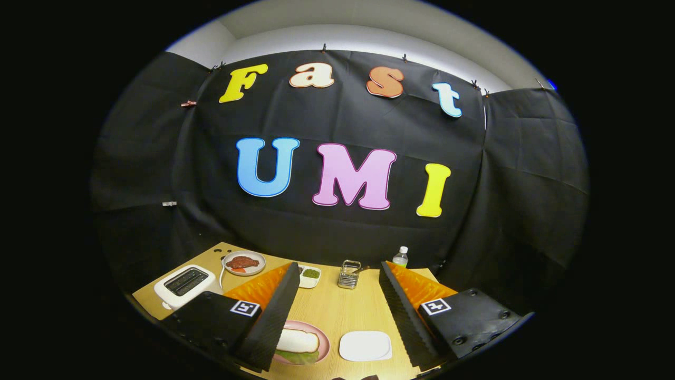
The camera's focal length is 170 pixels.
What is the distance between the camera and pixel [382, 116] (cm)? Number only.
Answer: 69.4
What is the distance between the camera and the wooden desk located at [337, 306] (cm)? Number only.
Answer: 45.9
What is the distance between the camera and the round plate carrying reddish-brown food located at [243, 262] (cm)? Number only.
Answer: 61.3
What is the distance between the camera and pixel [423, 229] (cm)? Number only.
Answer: 76.6
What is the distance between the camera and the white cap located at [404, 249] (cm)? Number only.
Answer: 58.5
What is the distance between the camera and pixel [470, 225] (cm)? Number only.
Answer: 73.2
